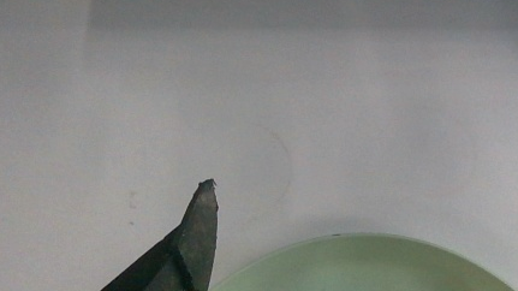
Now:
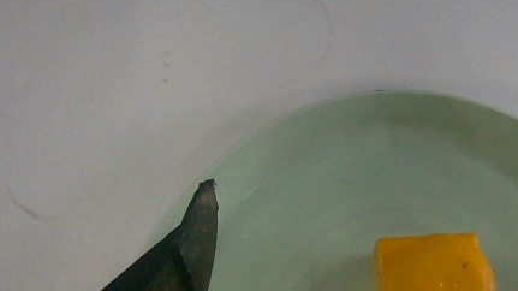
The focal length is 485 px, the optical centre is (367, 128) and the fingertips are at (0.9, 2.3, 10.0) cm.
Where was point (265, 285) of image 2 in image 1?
out of view
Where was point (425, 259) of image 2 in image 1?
out of view
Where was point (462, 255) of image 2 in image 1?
out of view
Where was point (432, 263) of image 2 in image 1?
out of view
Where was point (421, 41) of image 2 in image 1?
[374, 177]
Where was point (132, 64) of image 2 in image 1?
[99, 205]
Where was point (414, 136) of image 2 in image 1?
[370, 277]
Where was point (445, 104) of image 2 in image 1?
[399, 245]
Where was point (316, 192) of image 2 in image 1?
out of view
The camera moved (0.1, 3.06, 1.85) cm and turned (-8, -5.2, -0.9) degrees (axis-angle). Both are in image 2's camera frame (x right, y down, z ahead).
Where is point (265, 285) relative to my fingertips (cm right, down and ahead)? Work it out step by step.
Match in image 1: out of view, so can't triangulate
Depth ≈ 17.2 cm
Right of the camera = (x - centre x) × depth / focal length = (265 - 367) × 17.2 / 485 = -3.6 cm
Down from the camera = (y - centre y) × depth / focal length = (285 - 128) × 17.2 / 485 = 5.6 cm
Offset = (right, down, depth) - fingertips = (-3.6, 5.6, 17.2) - (0.9, 2.3, 10.0) = (-4.5, 3.3, 7.2) cm
Between the fingers? no
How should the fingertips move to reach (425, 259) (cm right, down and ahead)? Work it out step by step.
Match in image 1: out of view, so can't triangulate
Depth ≈ 12.3 cm
Right of the camera = (x - centre x) × depth / focal length = (425 - 367) × 12.3 / 485 = 1.5 cm
Down from the camera = (y - centre y) × depth / focal length = (259 - 128) × 12.3 / 485 = 3.3 cm
Offset = (right, down, depth) - fingertips = (1.5, 3.3, 12.3) - (0.9, 2.3, 10.0) = (0.6, 1.0, 2.3) cm
Between the fingers? no
